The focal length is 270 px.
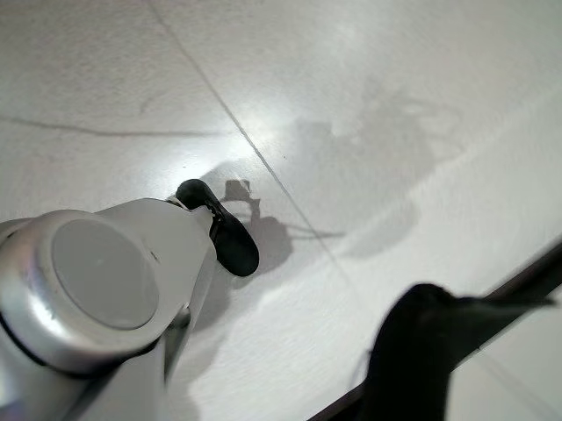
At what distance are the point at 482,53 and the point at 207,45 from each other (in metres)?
0.311

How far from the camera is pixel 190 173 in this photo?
11.66 inches

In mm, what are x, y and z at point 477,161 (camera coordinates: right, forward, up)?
(243, 320, 37)

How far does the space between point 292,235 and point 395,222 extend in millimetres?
115

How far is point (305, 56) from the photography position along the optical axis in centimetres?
31.6

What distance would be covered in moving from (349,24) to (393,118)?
0.394 ft

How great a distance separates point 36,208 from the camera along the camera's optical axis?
286mm

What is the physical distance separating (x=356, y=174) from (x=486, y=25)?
22.6cm

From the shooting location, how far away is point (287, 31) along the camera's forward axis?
0.317m

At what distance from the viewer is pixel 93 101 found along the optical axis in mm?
296

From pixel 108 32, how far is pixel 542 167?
19.65 inches

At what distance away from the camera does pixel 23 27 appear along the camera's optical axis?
0.958 ft

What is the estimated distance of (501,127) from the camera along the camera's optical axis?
320 mm

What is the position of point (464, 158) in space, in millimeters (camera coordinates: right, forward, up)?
(228, 319, 41)

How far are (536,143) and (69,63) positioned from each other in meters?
0.516

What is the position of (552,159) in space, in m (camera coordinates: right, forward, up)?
(0.325, 0.316, 0.040)

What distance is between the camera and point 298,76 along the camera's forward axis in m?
0.314

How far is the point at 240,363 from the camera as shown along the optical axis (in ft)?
0.995
